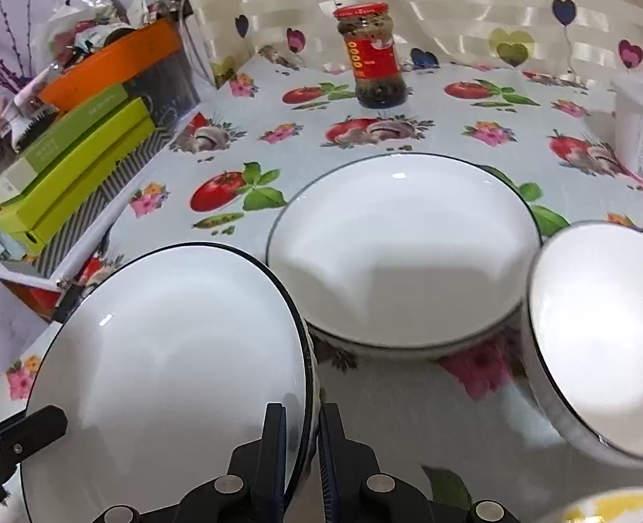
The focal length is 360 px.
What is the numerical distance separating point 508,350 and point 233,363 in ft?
0.48

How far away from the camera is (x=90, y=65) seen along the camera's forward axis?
44.2 cm

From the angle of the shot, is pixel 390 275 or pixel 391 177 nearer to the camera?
pixel 390 275

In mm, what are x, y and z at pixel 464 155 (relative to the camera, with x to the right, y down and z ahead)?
(134, -104, 307)

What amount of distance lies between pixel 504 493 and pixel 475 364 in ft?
0.23

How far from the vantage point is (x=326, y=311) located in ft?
0.72

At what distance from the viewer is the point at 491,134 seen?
0.33 meters

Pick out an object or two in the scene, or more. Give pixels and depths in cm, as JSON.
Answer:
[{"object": "red-labelled sauce jar", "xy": [375, 57], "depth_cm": 36.7}, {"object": "oilcloth", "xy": [441, 121], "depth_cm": 36.3}]

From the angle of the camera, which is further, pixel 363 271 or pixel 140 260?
pixel 363 271

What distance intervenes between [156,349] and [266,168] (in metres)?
0.25

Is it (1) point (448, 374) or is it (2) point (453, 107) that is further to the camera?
(2) point (453, 107)

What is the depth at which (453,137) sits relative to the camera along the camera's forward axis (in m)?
0.33

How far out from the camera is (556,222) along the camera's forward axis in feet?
0.75

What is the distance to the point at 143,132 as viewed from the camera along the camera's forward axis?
1.670ft

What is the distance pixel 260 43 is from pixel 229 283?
0.55 m

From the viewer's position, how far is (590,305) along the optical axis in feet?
0.50

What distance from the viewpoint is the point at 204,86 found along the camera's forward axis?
667 millimetres

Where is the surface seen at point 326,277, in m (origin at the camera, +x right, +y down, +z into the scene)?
(0.004, 0.011, 0.242)
